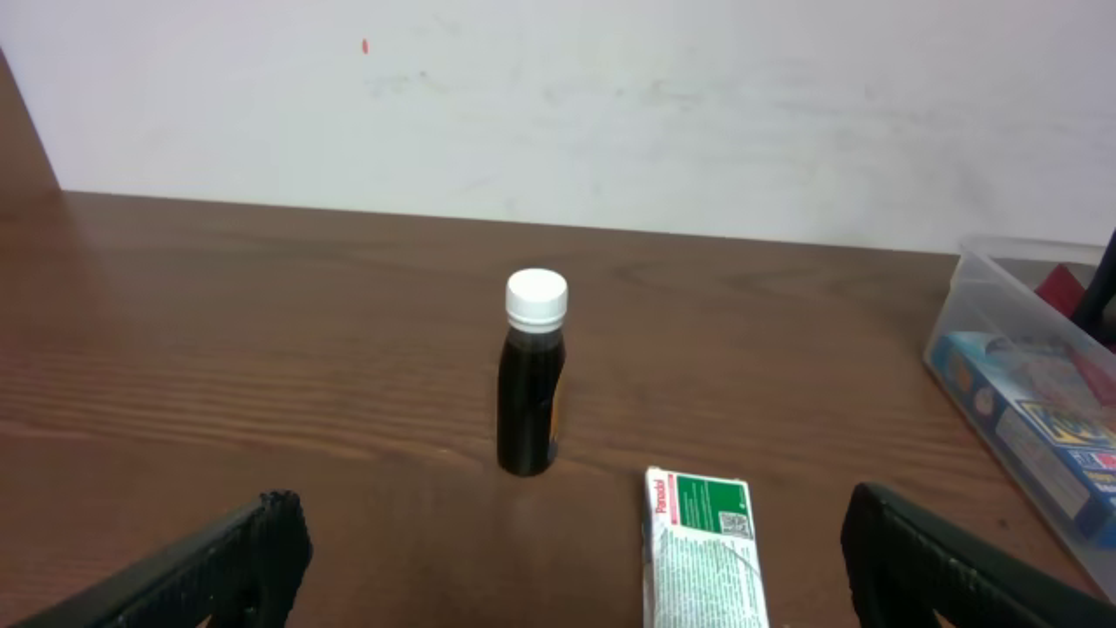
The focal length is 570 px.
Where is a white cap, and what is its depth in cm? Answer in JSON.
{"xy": [536, 285], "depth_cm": 27.1}
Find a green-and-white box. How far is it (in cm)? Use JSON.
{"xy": [703, 583], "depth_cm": 23.3}
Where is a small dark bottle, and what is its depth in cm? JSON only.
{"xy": [532, 360], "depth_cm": 28.0}
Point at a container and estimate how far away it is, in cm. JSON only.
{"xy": [1024, 372], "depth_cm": 33.7}
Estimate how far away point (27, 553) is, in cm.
26.1
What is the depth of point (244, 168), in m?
0.606
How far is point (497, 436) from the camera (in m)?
0.318
